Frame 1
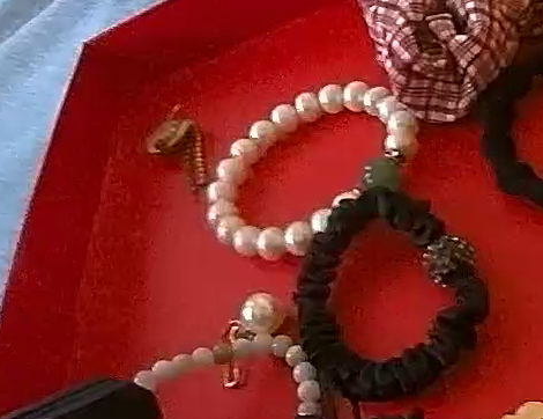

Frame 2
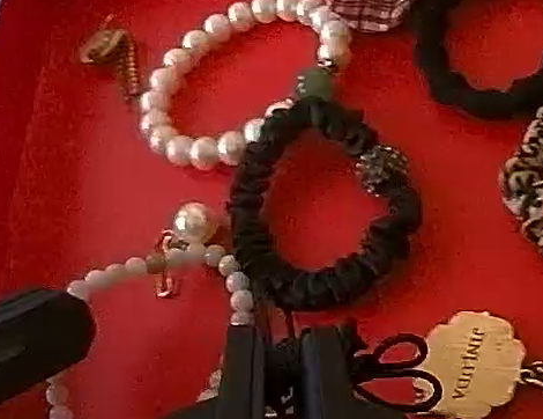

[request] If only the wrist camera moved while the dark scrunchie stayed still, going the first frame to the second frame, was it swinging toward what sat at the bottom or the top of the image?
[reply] the bottom
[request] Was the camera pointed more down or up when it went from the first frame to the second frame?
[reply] down
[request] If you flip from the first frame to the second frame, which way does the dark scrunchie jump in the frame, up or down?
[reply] up
